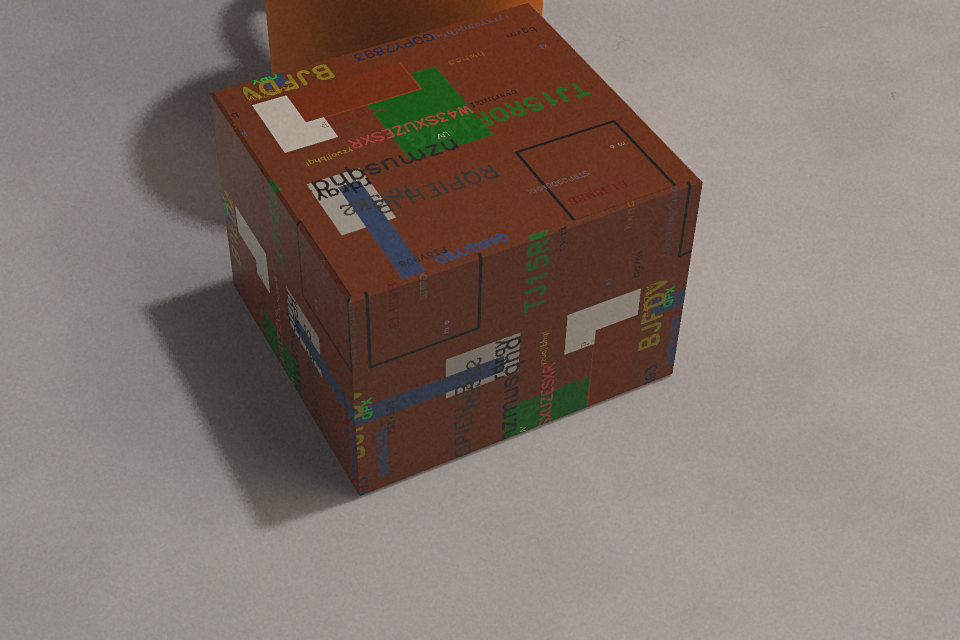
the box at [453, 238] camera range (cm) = 31
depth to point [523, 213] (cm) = 32
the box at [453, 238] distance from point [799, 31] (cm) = 20
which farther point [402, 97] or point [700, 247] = point [700, 247]
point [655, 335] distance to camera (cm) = 35
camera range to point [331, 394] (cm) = 33
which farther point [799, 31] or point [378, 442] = point [799, 31]
